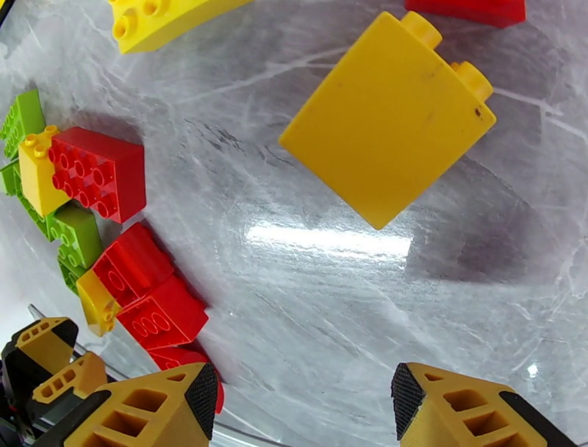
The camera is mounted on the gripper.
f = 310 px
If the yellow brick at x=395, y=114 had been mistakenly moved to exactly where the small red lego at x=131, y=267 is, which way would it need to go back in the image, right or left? right
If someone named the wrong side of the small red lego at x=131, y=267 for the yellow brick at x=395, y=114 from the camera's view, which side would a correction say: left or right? right
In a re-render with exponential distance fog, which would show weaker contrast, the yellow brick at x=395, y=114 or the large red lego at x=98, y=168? the large red lego
